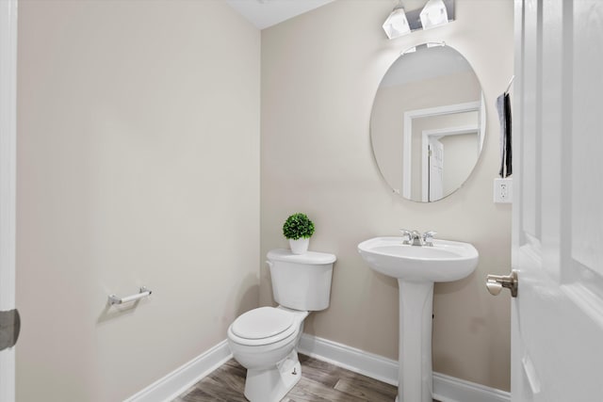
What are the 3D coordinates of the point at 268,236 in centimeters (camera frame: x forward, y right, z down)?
(232, -27, 29)

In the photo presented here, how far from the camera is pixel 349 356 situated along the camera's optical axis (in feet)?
6.41

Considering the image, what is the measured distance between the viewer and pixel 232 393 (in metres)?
1.69

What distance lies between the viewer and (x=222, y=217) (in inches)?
79.5

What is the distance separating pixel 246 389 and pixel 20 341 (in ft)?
3.57

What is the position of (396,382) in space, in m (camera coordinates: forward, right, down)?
(1.78, 0.59, 1.14)

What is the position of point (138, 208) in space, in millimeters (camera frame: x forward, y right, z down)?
(1512, -871, 40)

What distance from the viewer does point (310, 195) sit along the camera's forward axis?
6.95 ft

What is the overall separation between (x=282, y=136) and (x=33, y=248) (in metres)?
1.60

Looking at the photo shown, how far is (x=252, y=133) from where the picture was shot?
229 centimetres

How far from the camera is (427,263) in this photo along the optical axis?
1.29 metres

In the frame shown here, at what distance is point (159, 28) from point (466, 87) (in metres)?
1.77

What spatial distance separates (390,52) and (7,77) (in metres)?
1.85

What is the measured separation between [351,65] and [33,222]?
193 centimetres

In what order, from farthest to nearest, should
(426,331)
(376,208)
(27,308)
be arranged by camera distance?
1. (376,208)
2. (426,331)
3. (27,308)

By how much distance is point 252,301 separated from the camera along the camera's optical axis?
7.52ft

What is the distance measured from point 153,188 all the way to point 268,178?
0.93 meters

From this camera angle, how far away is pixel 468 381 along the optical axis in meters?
1.61

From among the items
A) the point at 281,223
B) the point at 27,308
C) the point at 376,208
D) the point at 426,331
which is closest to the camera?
the point at 27,308

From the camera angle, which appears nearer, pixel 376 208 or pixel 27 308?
pixel 27 308

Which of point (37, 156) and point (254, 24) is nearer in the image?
point (37, 156)

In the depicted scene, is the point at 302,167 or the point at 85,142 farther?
the point at 302,167

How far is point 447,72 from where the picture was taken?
65.2 inches
